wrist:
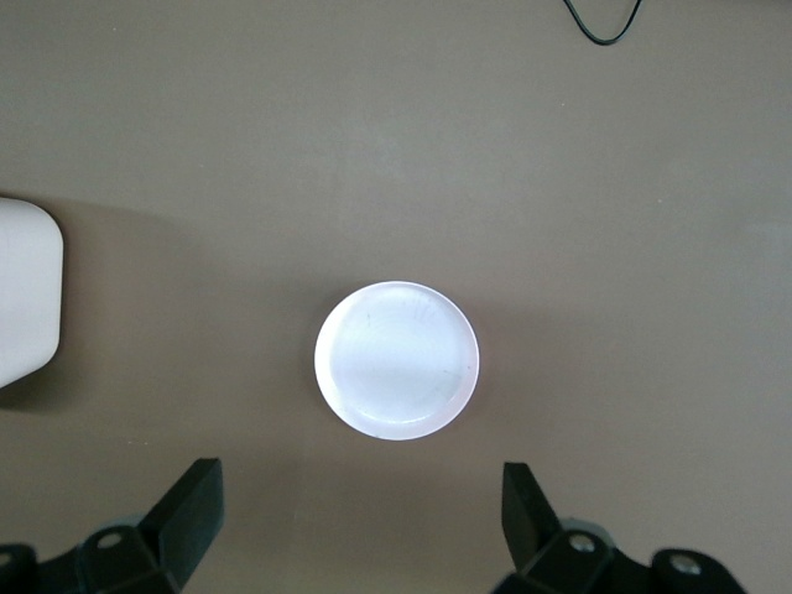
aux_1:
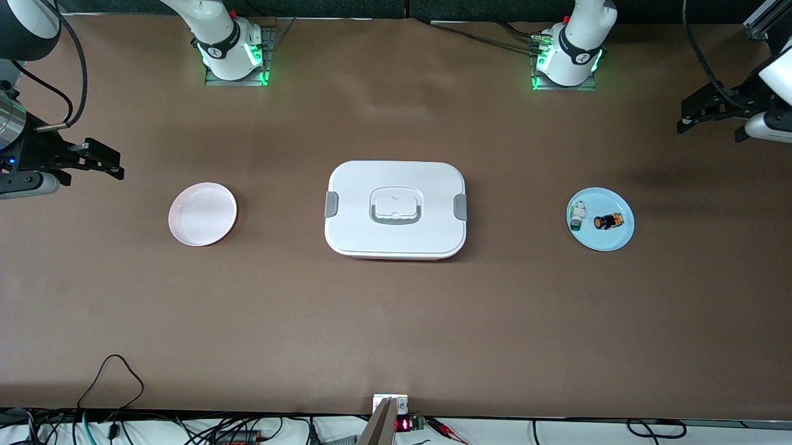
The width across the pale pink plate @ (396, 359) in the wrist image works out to 18.6cm.
